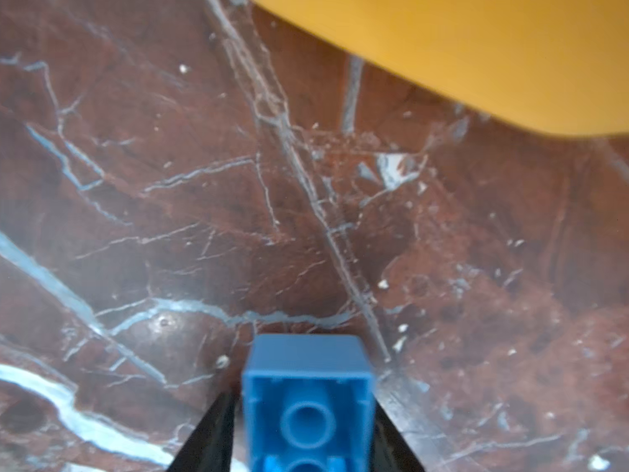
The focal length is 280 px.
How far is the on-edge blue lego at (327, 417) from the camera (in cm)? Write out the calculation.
Actual size ~ 3.5 cm
Edges: (245, 417), (373, 417)
Apparent size = 373 - 245 = 128 px
Depth = focal length * actual size / apparent size = 280 * 3.5 / 128 = 7.7 cm
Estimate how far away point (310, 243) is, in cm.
8.7
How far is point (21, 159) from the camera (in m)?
0.08
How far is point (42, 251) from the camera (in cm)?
8.9
